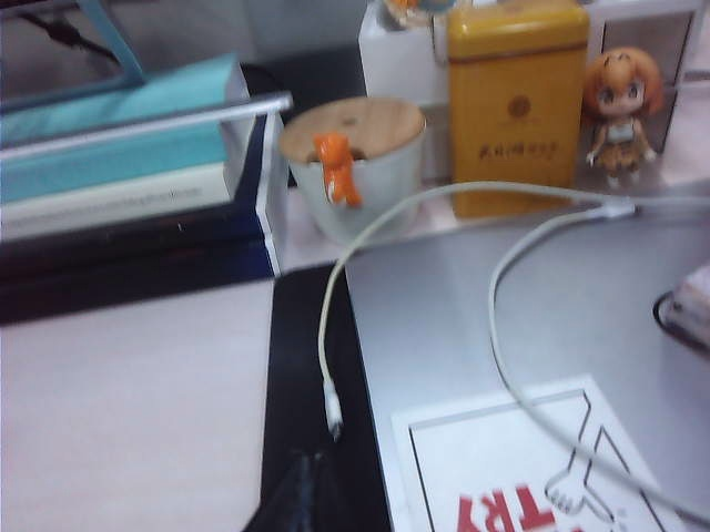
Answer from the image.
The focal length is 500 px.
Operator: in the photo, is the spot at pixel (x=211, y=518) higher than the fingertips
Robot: No.
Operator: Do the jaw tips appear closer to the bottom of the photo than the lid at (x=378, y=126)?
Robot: Yes.
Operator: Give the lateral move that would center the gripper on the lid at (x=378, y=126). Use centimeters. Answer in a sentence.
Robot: To line the gripper up with the lid at (x=378, y=126), it needs to move 1.5 centimeters to the right.
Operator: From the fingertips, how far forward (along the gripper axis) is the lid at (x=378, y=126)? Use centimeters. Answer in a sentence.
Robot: The gripper's remaining advance to be level with the lid at (x=378, y=126) is 29.2 centimeters.
